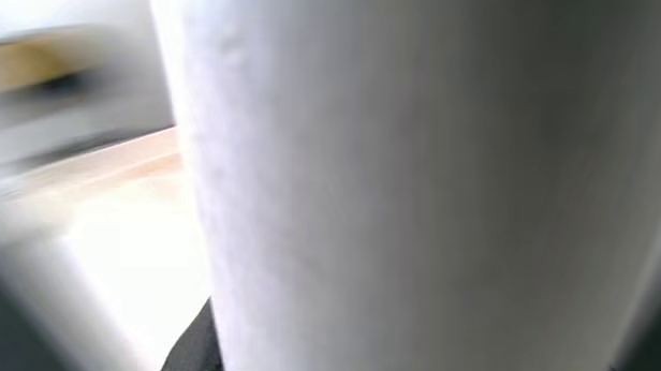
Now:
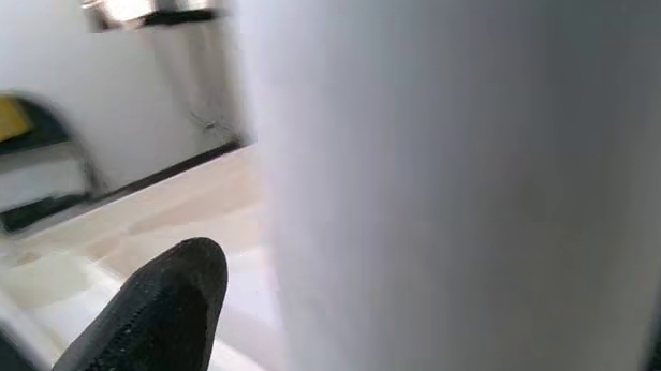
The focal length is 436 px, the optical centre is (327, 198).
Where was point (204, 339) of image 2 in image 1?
on the gripper
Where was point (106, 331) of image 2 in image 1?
on the gripper
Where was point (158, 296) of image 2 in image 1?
on the gripper
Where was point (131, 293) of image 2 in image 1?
on the gripper
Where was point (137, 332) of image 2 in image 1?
on the gripper
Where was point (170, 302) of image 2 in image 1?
on the gripper
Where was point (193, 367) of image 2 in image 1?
on the gripper
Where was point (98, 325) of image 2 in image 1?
on the gripper
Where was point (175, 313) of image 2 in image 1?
on the gripper
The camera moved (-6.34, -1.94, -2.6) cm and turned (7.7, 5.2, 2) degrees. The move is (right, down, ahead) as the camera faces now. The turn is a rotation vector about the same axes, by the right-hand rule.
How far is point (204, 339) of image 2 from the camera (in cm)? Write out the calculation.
Match in image 1: it moves with the camera, so can't triangulate
Depth ≈ 8.0 cm
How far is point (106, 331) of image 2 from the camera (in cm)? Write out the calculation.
Match in image 1: it moves with the camera, so can't triangulate
Depth ≈ 6.6 cm
